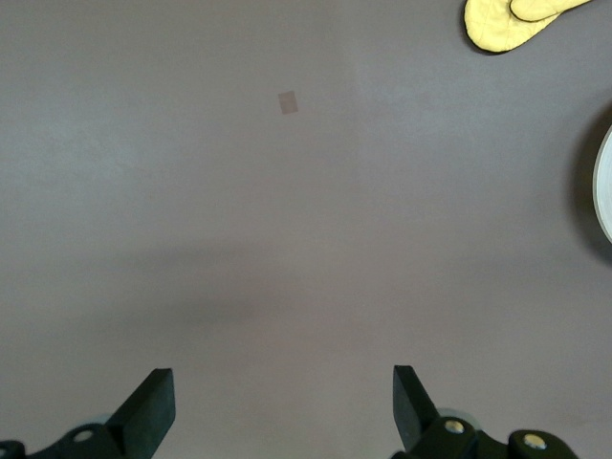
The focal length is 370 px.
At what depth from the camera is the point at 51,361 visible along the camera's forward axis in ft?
2.010

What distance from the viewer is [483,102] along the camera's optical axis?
538 millimetres

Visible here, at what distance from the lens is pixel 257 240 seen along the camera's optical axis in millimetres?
574

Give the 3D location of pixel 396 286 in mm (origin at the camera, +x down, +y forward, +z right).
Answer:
(83, 584, 137)

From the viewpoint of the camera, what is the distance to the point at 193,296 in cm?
59.1

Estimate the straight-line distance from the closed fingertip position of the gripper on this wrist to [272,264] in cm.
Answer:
41.9

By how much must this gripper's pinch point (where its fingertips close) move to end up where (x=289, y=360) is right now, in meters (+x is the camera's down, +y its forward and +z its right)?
(0.147, 0.443, -0.022)

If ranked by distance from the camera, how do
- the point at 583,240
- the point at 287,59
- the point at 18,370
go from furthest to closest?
the point at 18,370 > the point at 583,240 > the point at 287,59

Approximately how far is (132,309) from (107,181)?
8.13 inches

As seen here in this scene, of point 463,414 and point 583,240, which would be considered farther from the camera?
point 463,414

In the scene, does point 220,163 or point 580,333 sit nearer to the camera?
point 220,163

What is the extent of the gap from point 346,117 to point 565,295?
446mm

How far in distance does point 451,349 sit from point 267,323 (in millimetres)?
303

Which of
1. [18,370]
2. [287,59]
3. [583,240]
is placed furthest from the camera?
[18,370]

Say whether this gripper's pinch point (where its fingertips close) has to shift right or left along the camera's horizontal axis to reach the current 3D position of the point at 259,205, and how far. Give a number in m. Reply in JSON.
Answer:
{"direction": "left", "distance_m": 0.065}

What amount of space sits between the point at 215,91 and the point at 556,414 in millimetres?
757

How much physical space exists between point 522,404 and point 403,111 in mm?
521

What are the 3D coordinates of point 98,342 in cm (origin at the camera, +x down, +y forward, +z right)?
(18.0, 60.7, -34.8)

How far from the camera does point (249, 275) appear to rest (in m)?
0.583

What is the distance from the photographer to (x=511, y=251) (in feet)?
1.879

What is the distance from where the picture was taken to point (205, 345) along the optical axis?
605 millimetres

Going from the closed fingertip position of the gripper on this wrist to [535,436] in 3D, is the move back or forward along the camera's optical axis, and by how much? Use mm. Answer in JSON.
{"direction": "back", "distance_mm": 71}

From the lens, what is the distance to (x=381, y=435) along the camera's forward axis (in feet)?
2.061

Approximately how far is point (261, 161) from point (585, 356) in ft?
1.998

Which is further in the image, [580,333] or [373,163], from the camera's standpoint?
[580,333]

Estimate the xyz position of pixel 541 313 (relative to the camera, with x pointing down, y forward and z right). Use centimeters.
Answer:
(12.7, 58.9, 37.3)

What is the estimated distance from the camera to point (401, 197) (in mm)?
561
